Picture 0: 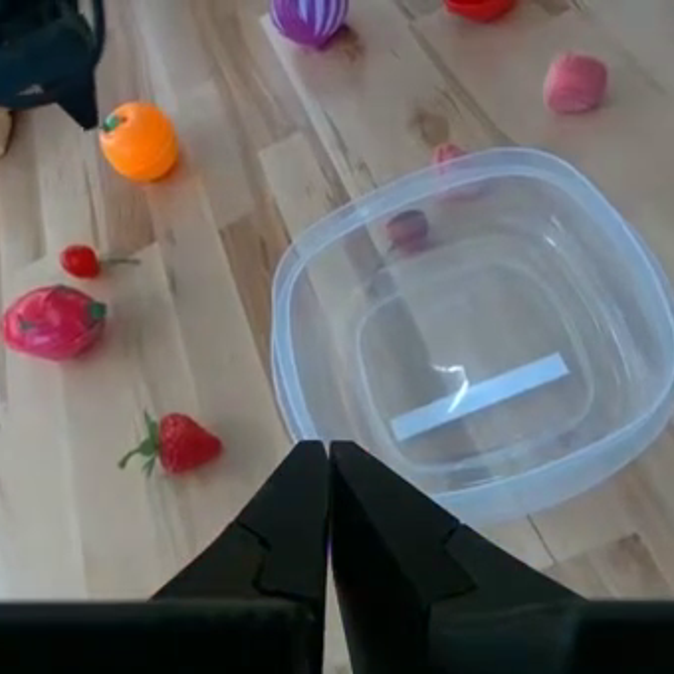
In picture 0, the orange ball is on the left.
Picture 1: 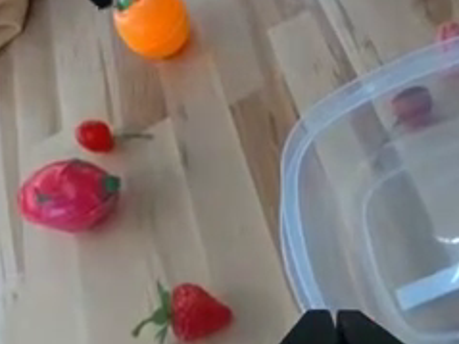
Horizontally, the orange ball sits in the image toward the left.
